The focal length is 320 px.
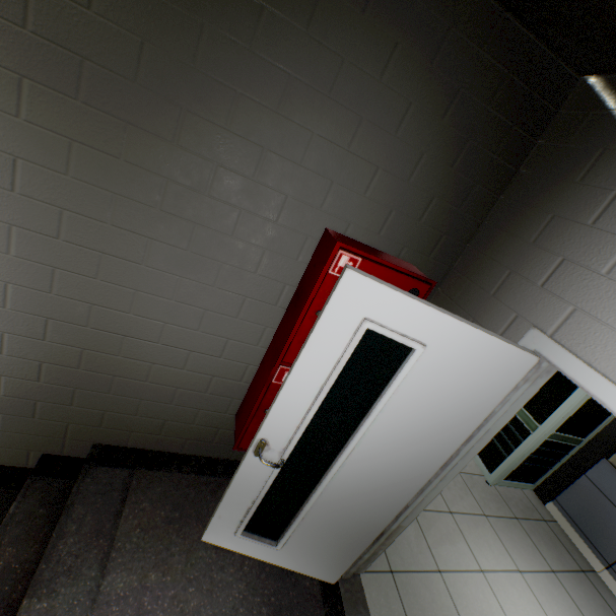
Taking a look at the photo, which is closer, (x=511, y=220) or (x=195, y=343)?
(x=511, y=220)

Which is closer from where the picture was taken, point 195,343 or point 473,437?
point 473,437

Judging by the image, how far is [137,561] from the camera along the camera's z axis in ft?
6.36

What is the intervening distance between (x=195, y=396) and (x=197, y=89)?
1874 mm

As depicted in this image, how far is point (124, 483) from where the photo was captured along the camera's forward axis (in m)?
2.26

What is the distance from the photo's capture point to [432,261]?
6.99 feet

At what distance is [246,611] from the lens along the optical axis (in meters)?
1.96

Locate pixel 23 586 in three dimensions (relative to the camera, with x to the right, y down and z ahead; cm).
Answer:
(-154, 151, 179)

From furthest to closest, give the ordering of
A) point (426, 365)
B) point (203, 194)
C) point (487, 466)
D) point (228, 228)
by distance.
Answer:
point (487, 466) → point (228, 228) → point (203, 194) → point (426, 365)

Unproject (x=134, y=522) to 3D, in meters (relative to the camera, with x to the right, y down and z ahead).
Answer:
(-1.11, 1.37, 2.10)

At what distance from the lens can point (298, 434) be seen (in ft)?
5.64

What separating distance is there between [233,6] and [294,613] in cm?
325

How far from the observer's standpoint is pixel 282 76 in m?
1.48

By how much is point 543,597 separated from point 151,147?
464 centimetres

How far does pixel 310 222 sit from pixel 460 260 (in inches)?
41.1

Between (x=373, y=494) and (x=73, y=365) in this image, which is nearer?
(x=373, y=494)

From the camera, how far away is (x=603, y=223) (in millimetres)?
1427

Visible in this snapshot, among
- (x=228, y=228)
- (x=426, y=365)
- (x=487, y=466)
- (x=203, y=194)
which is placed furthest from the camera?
(x=487, y=466)

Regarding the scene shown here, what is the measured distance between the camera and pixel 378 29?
146cm

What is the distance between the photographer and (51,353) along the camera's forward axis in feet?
6.48

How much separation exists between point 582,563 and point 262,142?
5.15 meters

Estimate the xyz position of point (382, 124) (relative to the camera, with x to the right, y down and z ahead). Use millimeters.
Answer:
(381, -947, 1659)

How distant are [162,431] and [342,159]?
2.27 m
